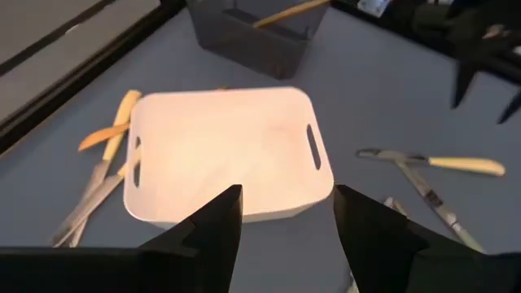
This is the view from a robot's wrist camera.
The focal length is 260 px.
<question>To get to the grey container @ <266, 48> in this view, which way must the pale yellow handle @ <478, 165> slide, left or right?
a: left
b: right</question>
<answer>a: left</answer>
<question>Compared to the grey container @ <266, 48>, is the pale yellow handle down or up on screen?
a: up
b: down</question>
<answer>b: down</answer>
